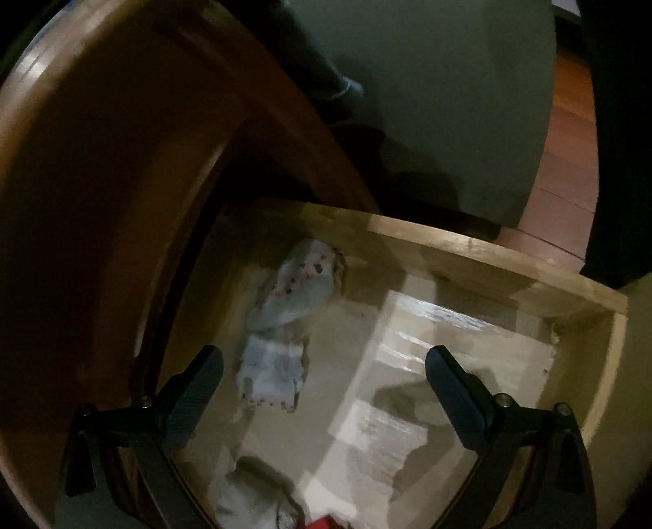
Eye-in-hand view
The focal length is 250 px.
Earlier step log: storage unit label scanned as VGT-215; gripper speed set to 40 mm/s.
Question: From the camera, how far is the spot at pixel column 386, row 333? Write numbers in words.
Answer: Seventeen centimetres.

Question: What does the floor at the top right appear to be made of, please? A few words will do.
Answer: Reddish-brown wood or tiles

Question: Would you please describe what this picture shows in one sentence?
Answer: A black two-fingered gripper is held over an open wooden drawer containing a few small, crumpled cloth items, with a reddish-brown floor visible in the top right.

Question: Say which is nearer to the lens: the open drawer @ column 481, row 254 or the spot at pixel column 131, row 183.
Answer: The spot at pixel column 131, row 183.

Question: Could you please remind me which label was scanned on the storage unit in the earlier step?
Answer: The label scanned on the storage unit was VGT-215.

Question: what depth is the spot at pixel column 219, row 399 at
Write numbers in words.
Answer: Twenty-three centimetres.

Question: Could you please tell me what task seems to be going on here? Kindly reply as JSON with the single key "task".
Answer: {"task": "picking up or putting away cloth items in an open drawer"}

